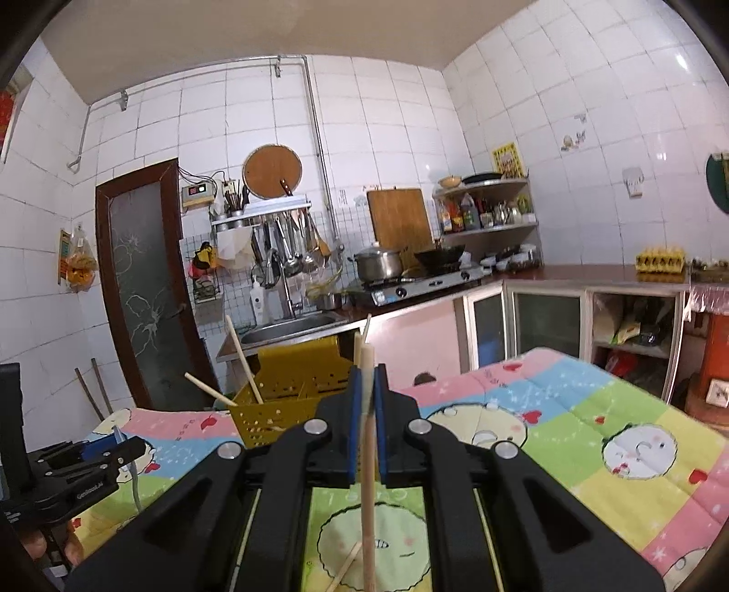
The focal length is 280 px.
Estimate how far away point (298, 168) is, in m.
1.587
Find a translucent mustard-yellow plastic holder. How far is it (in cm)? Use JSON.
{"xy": [297, 375], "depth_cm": 34.0}
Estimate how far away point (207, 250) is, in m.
1.272
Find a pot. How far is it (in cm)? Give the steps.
Position in the image: (378, 264)
Edges: (356, 268), (400, 258)
Apparent span = √((400 - 356)² + (268 - 258)²) = 45 px
Real span ≈ 23.3 cm
Depth = focal length · real span / apparent span = 280 · 23.3 / 45 = 145.0 cm
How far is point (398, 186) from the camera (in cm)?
187.5
